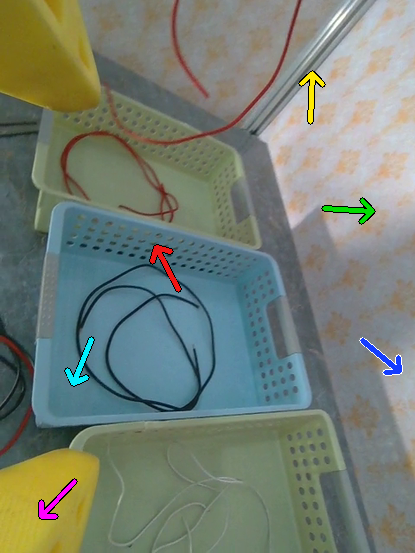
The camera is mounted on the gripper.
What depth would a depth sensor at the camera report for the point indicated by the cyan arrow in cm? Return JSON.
{"value_cm": 33.5}
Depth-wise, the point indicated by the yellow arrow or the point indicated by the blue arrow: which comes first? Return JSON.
{"value": "point indicated by the blue arrow"}
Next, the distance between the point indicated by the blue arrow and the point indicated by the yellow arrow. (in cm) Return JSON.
{"value_cm": 65.5}
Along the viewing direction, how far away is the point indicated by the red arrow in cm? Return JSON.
{"value_cm": 41.6}
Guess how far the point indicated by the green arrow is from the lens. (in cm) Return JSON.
{"value_cm": 56.7}
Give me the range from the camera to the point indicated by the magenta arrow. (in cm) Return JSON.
{"value_cm": 6.9}
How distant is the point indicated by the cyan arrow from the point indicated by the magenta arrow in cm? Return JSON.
{"value_cm": 29.0}
